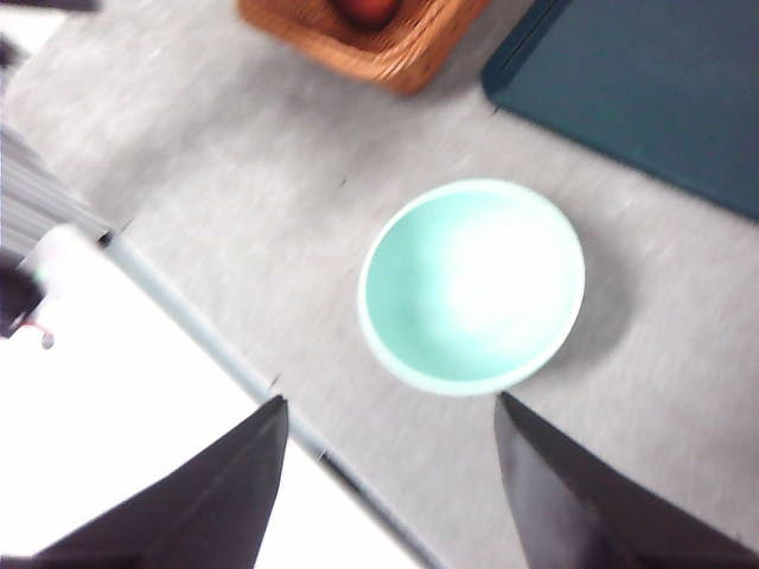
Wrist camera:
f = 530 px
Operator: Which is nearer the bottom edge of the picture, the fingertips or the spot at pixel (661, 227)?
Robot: The fingertips
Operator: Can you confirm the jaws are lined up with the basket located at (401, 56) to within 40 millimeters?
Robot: Nope
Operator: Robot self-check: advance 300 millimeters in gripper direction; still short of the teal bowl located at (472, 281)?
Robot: Nope
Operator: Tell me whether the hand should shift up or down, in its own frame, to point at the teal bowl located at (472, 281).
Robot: Down
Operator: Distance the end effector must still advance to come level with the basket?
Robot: 274 millimeters
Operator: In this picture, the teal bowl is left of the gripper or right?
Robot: Right
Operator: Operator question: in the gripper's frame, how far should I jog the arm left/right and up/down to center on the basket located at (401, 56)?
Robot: Right 8 millimeters; up 83 millimeters
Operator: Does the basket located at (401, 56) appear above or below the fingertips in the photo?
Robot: Above
